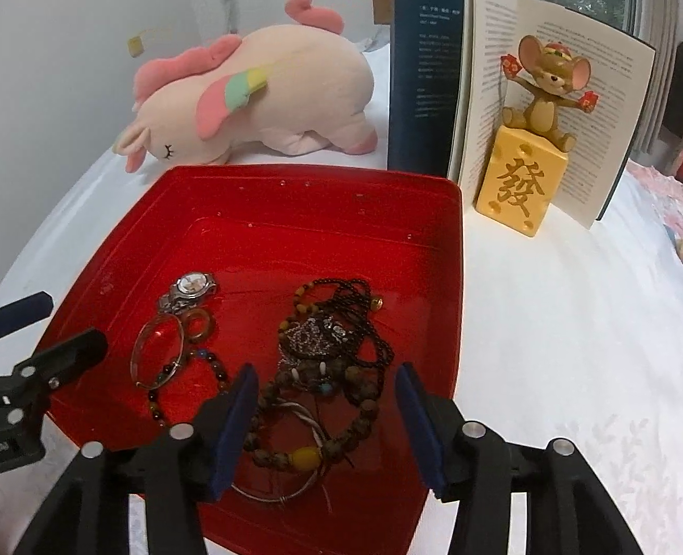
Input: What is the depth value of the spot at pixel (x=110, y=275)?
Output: Approximately 0.206 m
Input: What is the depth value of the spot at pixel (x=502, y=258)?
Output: Approximately 0.243 m
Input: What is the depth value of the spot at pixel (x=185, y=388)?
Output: Approximately 0.191 m
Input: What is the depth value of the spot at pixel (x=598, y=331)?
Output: Approximately 0.189 m
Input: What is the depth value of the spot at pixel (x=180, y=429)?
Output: Approximately 0.069 m
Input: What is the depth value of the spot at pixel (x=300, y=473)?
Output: Approximately 0.153 m
